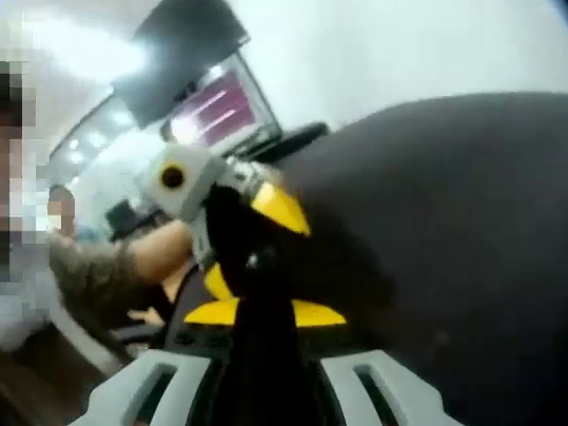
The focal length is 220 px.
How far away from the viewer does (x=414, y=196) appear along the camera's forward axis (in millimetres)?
164

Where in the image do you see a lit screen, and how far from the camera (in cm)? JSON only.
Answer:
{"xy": [218, 107], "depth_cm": 67.3}

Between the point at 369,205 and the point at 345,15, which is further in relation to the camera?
the point at 345,15

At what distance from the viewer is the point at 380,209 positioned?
0.176 m

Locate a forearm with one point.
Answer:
[155,250]

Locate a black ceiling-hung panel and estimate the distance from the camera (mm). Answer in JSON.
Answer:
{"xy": [181, 45], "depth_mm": 514}

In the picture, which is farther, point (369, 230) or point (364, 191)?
point (364, 191)

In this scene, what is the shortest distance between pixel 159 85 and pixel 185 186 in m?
0.715

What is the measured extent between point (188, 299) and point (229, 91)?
0.666m

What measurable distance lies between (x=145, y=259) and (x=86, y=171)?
290.9 cm

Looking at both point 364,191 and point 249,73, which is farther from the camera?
point 249,73

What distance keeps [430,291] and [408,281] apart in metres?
0.015

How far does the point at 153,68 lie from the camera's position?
579 millimetres

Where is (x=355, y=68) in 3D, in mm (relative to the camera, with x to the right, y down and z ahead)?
(299, -569, 720)

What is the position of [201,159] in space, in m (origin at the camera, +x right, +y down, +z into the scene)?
(-0.073, -0.047, 0.185)

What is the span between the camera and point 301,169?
1.426 feet

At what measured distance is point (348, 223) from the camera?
0.602 ft

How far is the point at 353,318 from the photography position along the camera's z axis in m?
0.101

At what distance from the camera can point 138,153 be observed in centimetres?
211.0

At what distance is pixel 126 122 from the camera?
1971mm
